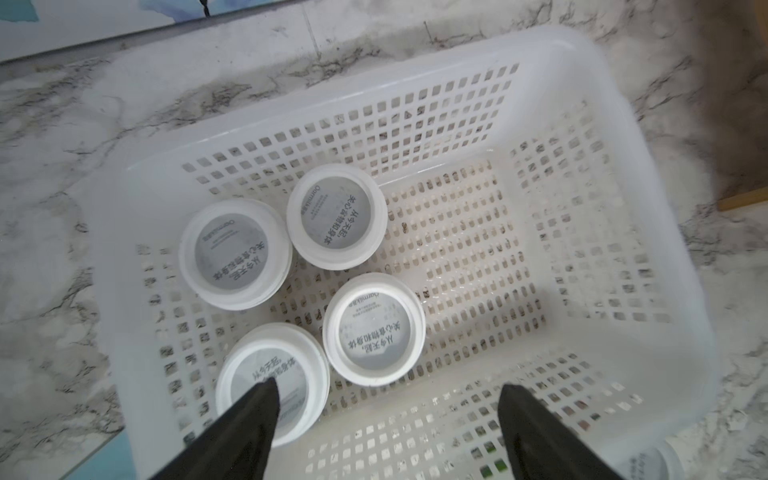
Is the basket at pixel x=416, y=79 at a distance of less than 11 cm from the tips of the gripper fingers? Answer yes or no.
No
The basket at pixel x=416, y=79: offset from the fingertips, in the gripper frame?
1.9 cm to the right; 9.9 cm up; 14.3 cm forward
